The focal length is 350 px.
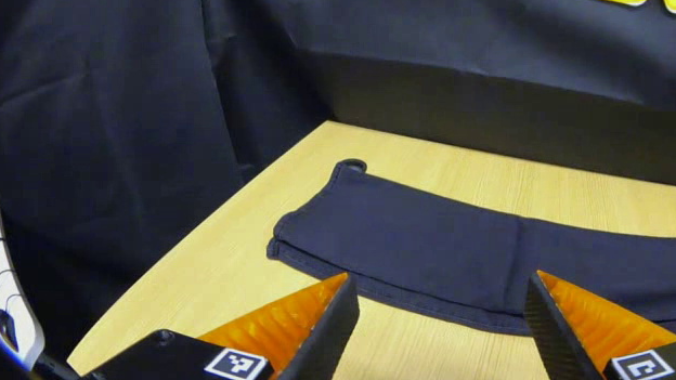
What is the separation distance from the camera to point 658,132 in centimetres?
38.0

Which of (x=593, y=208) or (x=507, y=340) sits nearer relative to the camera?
(x=507, y=340)

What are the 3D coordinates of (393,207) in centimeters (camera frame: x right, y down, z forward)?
(8.1, 2.9, 50.7)

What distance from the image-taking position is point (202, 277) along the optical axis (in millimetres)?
435

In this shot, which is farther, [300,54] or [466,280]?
[300,54]

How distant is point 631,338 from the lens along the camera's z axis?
0.071 m

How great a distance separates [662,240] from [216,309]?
2.050 feet

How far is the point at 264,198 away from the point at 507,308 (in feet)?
1.335

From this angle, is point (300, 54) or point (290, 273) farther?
point (300, 54)

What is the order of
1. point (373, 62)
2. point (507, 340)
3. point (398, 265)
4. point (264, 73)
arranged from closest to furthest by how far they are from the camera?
point (507, 340) → point (398, 265) → point (373, 62) → point (264, 73)

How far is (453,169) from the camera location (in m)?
0.588

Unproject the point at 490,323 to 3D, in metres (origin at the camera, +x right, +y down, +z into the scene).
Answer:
(0.153, 0.174, 0.333)

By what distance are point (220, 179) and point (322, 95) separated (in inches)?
14.47

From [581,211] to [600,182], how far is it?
112 mm

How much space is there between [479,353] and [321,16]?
2.159ft

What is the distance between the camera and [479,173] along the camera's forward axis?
0.569 meters

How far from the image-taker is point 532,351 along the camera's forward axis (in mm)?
292

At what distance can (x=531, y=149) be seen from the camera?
555mm

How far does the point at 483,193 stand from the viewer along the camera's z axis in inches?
20.74

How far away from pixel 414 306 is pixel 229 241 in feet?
0.911

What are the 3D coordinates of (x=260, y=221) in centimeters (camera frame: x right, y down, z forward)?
(-12.1, 5.6, 52.6)

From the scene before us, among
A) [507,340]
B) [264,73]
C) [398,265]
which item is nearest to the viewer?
[507,340]

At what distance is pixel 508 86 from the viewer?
48.1 cm
